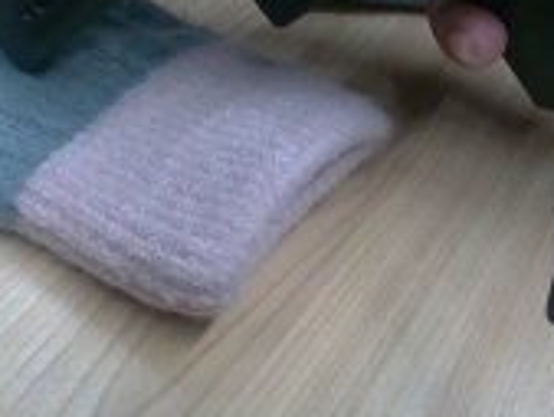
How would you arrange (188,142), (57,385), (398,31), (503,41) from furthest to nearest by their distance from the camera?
(398,31), (503,41), (188,142), (57,385)

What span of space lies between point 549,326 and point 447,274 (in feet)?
0.071

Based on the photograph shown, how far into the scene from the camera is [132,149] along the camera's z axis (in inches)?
6.26

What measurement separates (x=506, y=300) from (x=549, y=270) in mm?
15

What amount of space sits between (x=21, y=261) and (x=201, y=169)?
1.75 inches

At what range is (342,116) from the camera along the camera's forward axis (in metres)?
0.171

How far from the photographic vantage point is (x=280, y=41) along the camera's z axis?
0.224 metres

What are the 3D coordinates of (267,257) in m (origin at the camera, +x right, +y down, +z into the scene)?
(-0.003, 0.011, 0.162)

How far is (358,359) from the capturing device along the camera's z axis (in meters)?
0.148

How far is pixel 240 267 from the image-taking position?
143 millimetres

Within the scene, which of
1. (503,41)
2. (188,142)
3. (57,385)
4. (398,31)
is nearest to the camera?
(57,385)

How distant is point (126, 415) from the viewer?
0.431ft

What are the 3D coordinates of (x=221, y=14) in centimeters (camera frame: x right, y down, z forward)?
(-1.8, -6.3, 23.1)

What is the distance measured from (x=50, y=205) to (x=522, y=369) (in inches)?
3.97

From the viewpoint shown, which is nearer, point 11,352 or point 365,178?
point 11,352

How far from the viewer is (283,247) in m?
0.165

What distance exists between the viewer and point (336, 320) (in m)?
0.154

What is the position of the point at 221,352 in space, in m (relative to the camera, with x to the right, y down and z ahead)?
(-0.012, 0.028, 0.144)

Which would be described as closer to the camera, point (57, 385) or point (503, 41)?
point (57, 385)

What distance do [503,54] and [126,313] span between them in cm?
11.3

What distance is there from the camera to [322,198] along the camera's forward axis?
0.584 ft
